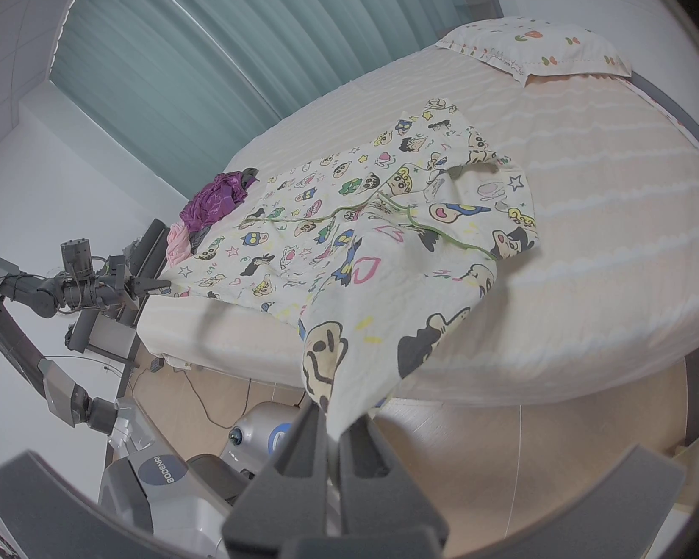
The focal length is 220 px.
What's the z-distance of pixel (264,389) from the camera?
78.5 cm
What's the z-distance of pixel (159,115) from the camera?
125.9 cm
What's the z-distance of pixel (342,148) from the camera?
51.2 cm
